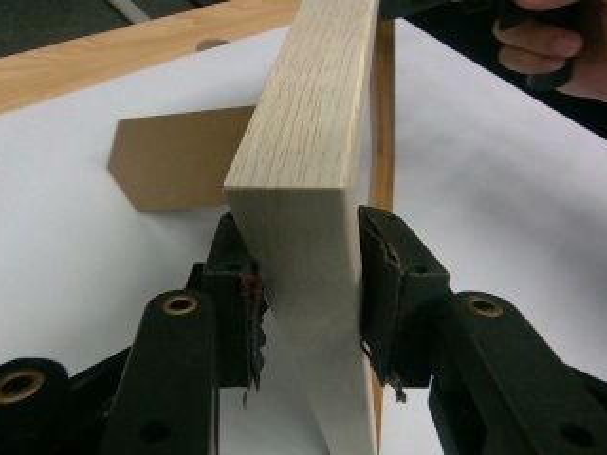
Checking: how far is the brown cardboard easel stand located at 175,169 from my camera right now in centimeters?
27.1 cm
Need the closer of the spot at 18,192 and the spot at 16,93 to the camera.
the spot at 18,192
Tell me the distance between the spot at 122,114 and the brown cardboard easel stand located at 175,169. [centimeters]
9.8 cm
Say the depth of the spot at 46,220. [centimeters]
25.1 cm
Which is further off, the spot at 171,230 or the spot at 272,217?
the spot at 171,230
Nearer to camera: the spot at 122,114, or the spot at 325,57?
the spot at 325,57
